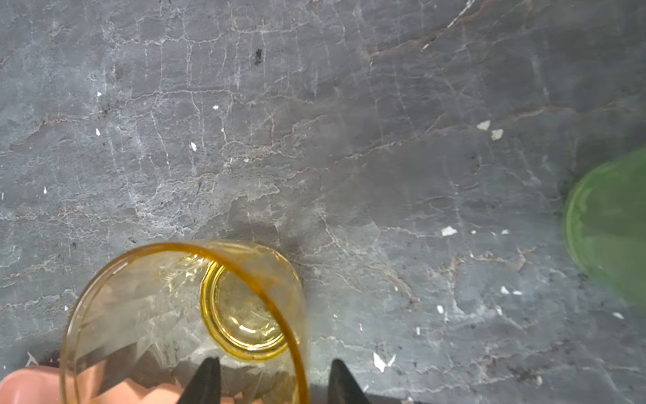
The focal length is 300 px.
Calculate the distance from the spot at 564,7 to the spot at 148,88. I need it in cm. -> Approximately 23.1 centimetres.
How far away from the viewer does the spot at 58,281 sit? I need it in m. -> Looks like 0.183 metres.
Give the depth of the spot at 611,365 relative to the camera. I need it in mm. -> It's roughly 168 millimetres from the lens.
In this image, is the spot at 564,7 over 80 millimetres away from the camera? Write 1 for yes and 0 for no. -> 1
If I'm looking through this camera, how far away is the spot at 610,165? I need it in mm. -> It's 164 millimetres away.
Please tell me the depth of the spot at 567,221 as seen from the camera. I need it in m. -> Somewhere near 0.167 metres.
